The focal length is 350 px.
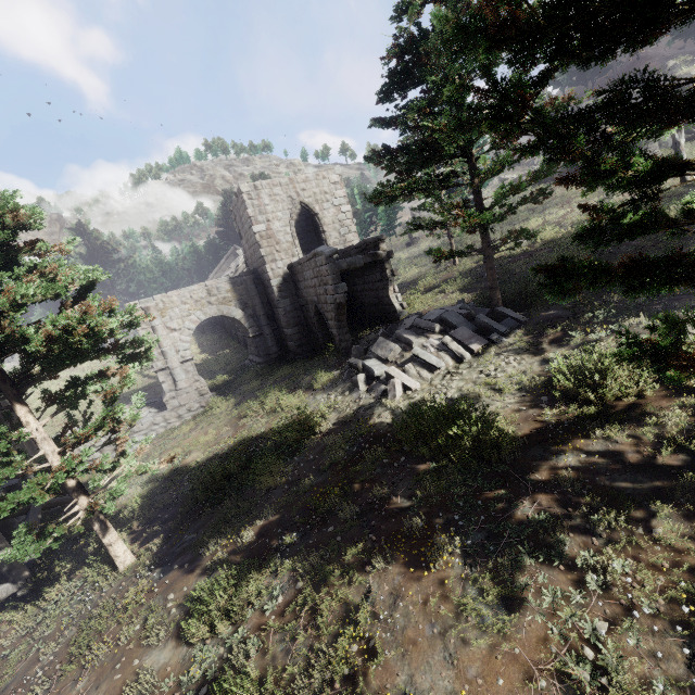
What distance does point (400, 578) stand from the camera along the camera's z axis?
4.97 m

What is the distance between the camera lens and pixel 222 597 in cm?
577

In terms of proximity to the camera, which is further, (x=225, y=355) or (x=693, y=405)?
(x=225, y=355)

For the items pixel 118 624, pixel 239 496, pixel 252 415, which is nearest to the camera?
pixel 118 624

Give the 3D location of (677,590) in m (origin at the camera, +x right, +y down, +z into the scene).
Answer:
(3.53, 2.60, 3.73)

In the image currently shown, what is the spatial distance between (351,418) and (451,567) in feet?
19.1

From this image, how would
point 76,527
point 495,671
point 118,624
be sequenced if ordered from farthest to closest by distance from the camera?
point 76,527 → point 118,624 → point 495,671

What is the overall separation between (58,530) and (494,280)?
13821 mm

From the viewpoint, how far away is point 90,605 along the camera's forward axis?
8.05 metres

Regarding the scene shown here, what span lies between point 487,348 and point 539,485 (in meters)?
5.45

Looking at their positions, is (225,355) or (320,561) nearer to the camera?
(320,561)

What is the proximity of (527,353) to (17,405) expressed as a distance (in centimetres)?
1220

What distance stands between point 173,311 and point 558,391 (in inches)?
743

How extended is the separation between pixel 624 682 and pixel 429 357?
7.88m

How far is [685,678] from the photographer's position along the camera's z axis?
3225 mm

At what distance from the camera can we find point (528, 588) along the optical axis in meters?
4.27

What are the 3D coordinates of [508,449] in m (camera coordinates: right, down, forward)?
(2.86, 1.80, 6.16)

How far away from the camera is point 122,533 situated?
10.4 m

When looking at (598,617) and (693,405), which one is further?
(693,405)

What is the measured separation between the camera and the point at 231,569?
6.55m

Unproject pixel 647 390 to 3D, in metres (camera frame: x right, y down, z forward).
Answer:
(5.40, 0.77, 6.25)

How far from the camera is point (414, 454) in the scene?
7.58 m

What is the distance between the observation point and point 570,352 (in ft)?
27.9
